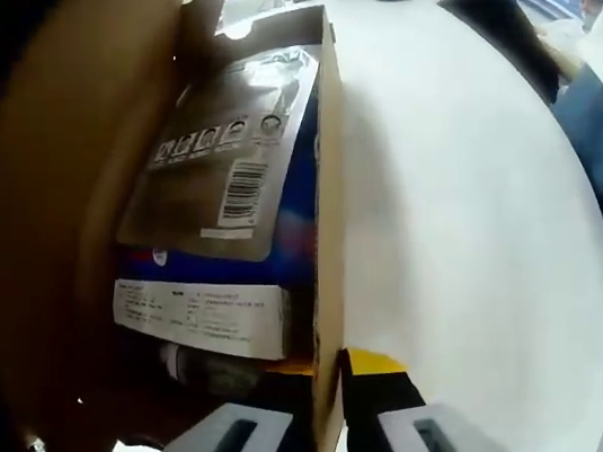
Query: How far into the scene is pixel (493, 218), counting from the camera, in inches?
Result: 5.1 in
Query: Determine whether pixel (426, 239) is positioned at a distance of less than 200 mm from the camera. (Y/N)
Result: Y
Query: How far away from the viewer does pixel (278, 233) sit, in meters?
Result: 0.094 m
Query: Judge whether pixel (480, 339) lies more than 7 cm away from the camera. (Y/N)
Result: Y
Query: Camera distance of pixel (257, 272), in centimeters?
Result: 9.1 cm
